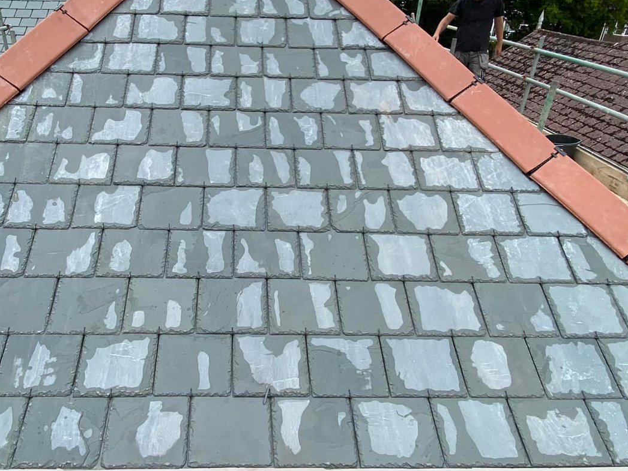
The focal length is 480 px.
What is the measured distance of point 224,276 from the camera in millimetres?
2378

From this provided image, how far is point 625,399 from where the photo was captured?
2.47 metres

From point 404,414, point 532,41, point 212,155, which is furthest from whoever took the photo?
point 532,41

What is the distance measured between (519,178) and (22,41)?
308cm

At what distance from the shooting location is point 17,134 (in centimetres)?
251

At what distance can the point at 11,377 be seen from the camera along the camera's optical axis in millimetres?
1991

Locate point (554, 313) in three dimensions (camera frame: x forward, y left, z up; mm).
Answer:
(2634, -1160, -379)

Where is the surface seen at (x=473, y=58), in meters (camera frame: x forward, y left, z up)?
(7.27, -2.21, 2.56)

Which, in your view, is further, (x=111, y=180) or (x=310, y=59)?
(x=310, y=59)

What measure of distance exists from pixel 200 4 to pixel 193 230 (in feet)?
5.32

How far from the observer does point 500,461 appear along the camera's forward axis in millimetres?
2206

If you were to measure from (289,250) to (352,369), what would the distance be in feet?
2.13

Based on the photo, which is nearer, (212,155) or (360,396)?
(360,396)

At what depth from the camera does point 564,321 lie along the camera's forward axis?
262 cm

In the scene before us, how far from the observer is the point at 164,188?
2.54m

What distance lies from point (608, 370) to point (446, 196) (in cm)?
110

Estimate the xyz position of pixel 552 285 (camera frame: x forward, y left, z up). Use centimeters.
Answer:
(271, -118, -25)

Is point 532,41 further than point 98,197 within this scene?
Yes

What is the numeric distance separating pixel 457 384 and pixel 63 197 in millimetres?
2166

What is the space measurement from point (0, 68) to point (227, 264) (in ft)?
6.03

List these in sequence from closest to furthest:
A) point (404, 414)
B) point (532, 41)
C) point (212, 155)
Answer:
point (404, 414), point (212, 155), point (532, 41)

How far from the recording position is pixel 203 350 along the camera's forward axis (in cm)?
219

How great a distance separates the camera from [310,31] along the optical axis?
123 inches
